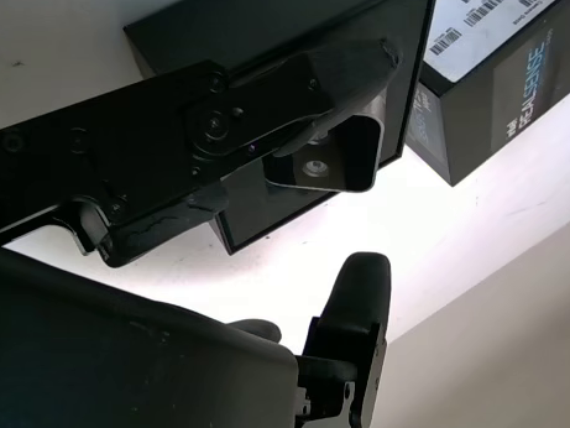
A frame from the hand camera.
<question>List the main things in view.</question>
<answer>Gripper, dark boxes, white surface</answer>
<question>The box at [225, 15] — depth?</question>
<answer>13.7 centimeters</answer>
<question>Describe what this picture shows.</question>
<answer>A black robot gripper reaches over a white surface where dark boxes are sitting, one with a barcode label.</answer>
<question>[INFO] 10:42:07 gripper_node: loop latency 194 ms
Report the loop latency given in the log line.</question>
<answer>194 ms</answer>
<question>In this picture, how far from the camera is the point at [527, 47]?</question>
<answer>20.6 centimeters</answer>
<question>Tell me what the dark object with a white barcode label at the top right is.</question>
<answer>It is a product box.</answer>
